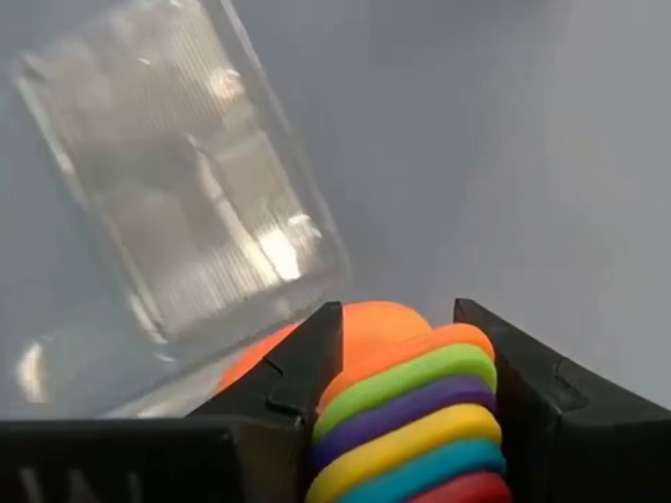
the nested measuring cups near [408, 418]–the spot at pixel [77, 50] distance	13.2 inches
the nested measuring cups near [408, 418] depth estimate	3.1 inches
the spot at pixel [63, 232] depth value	12.4 inches
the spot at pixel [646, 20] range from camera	11.0 inches
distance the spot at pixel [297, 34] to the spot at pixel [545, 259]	8.6 inches
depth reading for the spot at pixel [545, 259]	11.5 inches
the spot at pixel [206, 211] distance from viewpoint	12.0 inches
